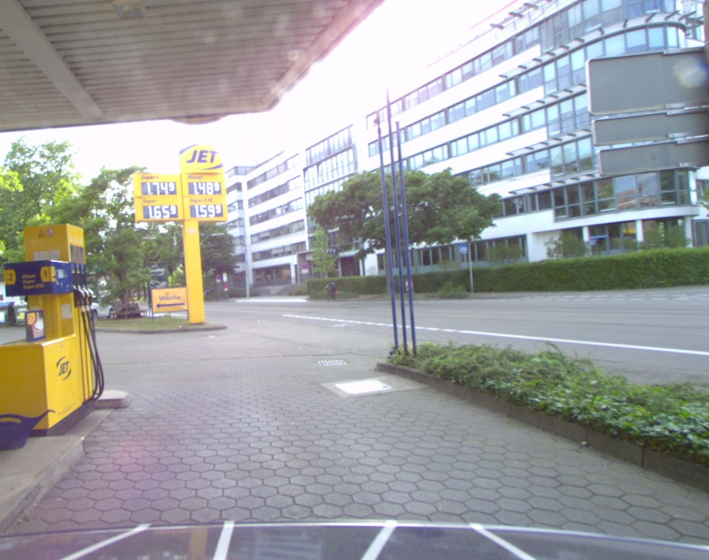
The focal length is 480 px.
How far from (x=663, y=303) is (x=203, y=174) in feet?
60.7

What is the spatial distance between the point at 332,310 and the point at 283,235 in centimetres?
4615

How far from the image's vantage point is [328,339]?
51.0ft

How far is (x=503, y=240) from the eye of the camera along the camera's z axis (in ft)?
159

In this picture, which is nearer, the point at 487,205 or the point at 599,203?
the point at 487,205

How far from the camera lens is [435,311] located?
23.6m

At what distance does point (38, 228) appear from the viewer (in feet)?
79.0

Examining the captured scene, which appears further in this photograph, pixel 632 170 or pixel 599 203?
pixel 599 203

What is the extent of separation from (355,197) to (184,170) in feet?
55.9

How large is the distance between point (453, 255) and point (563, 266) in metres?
23.8

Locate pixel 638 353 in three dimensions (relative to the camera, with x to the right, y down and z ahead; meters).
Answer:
(5.38, 1.47, 11.41)

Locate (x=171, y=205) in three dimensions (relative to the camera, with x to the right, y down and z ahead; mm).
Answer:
(-7782, -3175, 19215)

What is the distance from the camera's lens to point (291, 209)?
70201 mm

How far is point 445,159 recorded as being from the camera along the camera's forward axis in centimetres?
4791

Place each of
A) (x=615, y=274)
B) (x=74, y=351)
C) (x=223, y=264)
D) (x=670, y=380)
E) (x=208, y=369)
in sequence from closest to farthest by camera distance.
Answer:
(x=74, y=351) < (x=670, y=380) < (x=208, y=369) < (x=615, y=274) < (x=223, y=264)

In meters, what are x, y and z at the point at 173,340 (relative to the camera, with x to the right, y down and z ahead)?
(-6.55, 2.21, 16.36)

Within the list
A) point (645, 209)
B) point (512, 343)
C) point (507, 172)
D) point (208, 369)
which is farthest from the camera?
point (507, 172)

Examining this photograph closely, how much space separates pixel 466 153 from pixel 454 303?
21.8m

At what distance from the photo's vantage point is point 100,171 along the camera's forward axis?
2416 cm

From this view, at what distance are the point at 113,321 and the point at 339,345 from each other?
54.5 ft

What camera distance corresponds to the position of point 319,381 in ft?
28.3

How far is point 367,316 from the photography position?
23137 mm
